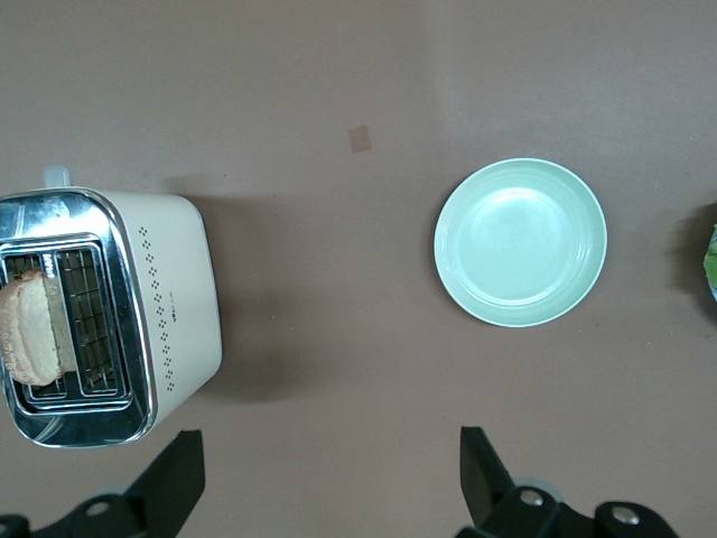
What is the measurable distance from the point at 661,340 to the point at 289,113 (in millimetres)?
539

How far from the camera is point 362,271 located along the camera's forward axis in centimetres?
55.3

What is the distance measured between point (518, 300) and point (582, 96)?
0.25 m

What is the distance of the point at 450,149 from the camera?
522 mm

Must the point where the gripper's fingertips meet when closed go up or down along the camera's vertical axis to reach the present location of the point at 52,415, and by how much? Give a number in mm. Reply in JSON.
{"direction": "down", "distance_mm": 74}

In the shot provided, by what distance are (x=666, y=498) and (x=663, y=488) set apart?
0.01 metres

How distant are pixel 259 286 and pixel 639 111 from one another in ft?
1.65

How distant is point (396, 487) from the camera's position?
1.942 ft

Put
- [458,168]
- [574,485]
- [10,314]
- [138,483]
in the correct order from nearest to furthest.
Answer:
[138,483] < [10,314] < [458,168] < [574,485]

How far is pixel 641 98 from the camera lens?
498 millimetres

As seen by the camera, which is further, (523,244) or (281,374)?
(281,374)

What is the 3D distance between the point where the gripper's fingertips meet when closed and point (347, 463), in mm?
472

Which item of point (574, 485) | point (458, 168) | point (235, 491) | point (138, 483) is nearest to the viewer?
point (138, 483)

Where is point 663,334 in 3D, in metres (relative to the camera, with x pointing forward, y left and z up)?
(0.534, -0.374, -0.075)

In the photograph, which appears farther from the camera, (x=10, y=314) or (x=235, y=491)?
(x=235, y=491)

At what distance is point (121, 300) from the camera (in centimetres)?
39.1

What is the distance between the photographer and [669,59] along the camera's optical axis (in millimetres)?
490

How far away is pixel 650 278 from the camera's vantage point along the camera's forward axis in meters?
0.53

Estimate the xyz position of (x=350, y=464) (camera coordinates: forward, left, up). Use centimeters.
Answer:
(59.3, 1.6, -26.1)

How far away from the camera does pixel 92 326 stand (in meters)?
0.41

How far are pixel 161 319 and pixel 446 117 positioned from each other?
0.39 meters

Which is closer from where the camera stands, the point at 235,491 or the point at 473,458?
the point at 473,458

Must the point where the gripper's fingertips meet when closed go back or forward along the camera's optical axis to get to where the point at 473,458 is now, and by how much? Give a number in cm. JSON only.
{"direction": "back", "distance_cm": 3.5}

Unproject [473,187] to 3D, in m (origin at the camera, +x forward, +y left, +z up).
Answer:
(0.515, -0.132, 0.102)

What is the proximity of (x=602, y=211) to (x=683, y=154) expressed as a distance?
110 millimetres

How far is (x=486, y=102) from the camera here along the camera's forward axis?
0.51 m

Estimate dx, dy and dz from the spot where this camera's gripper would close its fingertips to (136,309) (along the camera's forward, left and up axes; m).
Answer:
(0.229, 0.196, 0.029)
